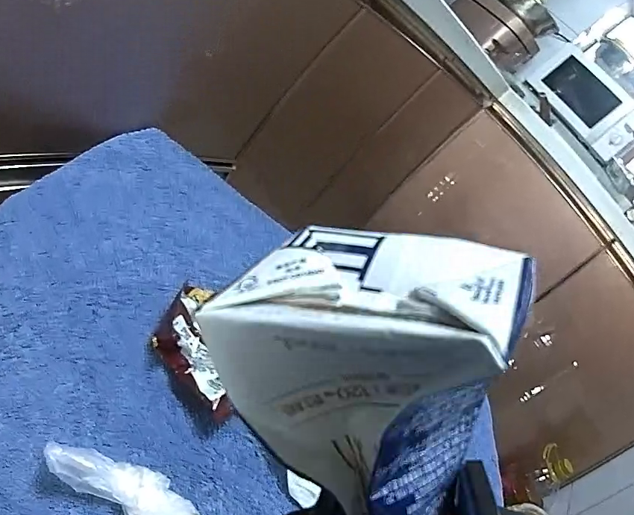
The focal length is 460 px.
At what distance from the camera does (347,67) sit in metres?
0.655

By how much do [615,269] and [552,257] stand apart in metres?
0.158

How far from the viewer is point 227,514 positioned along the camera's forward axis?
0.269 meters

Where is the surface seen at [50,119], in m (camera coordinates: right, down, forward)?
(-0.283, -0.156, 0.409)

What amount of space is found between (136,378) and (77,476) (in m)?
0.102

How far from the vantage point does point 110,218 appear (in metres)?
0.401

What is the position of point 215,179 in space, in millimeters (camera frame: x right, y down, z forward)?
(-125, -98, 551)

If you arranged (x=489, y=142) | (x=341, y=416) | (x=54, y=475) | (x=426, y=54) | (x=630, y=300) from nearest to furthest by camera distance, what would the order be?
(x=341, y=416), (x=54, y=475), (x=426, y=54), (x=630, y=300), (x=489, y=142)

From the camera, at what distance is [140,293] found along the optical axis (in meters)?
0.365

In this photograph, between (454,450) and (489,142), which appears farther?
(489,142)

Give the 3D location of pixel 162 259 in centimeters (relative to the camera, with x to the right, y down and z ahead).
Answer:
(-14.3, -0.3, 40.9)

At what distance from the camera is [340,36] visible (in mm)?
585

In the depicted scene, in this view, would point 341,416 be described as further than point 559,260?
No

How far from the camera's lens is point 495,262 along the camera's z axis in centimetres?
8.9

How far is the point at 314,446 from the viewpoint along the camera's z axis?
0.285 ft

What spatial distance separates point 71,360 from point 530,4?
151.9 cm

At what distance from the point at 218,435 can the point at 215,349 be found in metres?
0.257

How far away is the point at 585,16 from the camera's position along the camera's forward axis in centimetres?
132.4

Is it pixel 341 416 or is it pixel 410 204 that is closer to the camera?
pixel 341 416

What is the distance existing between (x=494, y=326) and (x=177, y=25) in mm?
474

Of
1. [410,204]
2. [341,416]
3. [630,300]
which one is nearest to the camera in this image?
[341,416]

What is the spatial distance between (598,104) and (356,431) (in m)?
1.652

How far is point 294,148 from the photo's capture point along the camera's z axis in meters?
0.764
